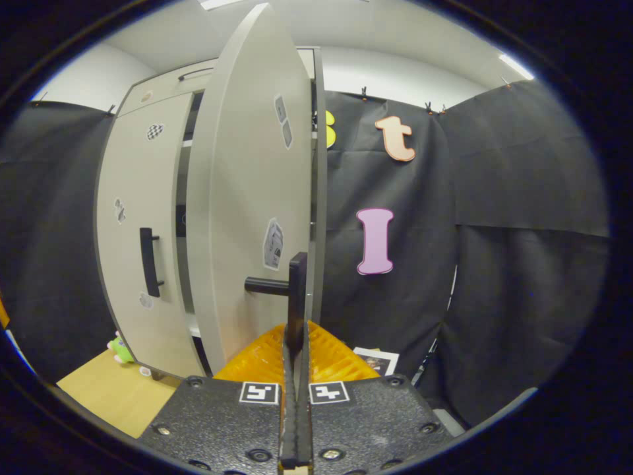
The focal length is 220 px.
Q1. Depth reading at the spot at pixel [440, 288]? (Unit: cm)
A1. Roughly 94 centimeters

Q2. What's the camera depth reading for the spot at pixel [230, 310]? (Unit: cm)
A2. Roughly 11 centimeters

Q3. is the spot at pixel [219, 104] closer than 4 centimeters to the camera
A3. No

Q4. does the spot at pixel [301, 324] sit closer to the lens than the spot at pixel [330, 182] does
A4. Yes

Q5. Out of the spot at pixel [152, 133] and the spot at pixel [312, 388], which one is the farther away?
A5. The spot at pixel [152, 133]

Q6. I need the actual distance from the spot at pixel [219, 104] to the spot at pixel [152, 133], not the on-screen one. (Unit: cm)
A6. Roughly 39 centimeters

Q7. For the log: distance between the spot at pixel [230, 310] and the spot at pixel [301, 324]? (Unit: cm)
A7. Roughly 4 centimeters

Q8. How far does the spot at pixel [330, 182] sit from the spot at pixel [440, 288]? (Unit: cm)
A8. Roughly 82 centimeters

